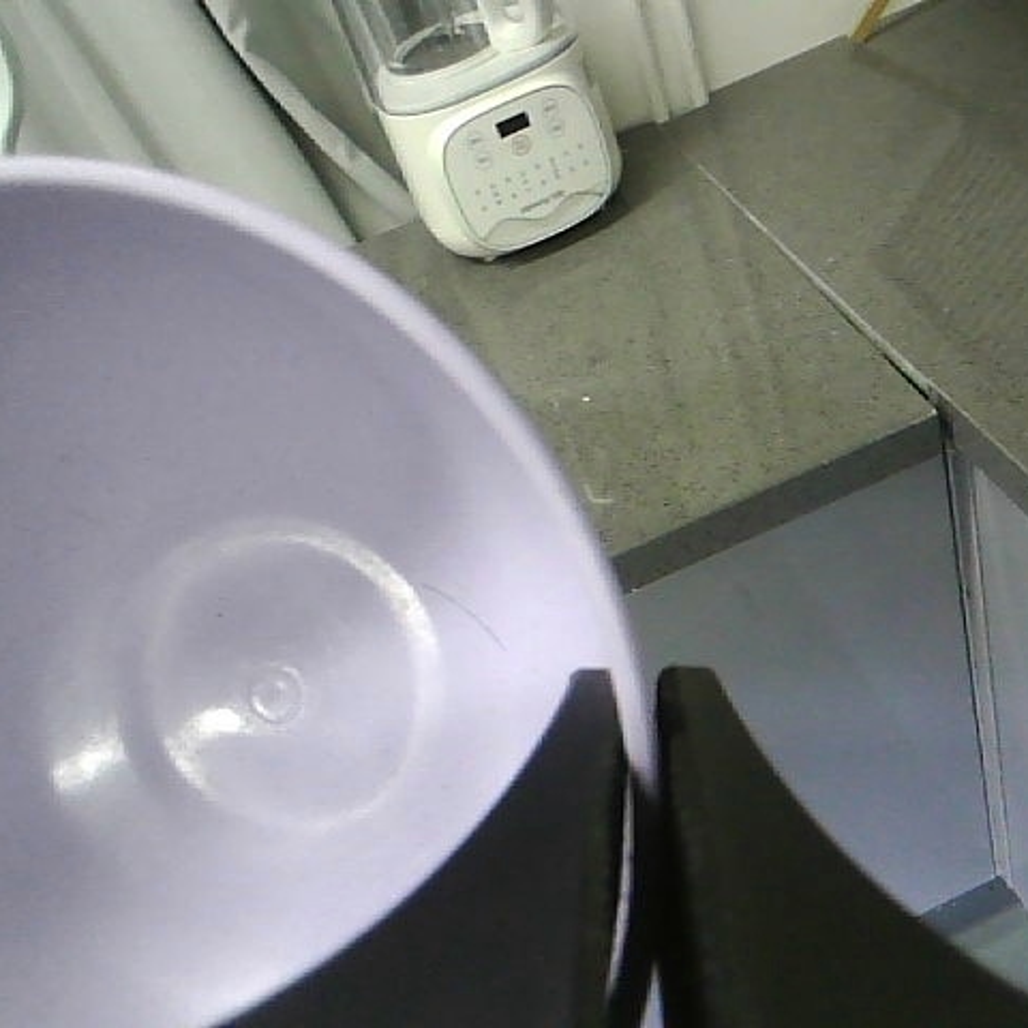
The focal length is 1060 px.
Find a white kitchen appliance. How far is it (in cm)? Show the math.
Location: (487, 101)
Opposite edges: (391, 139), (584, 62)
Size in pixels = sqrt((584 - 391)**2 + (139 - 62)**2) = 208 px
Physical size ~ 18.7 cm
Distance = focal length * physical size / size in pixels = 1060 * 18.7 / 208 = 95.3 cm
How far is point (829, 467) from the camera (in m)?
0.702
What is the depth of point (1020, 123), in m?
0.953
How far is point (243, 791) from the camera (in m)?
0.169
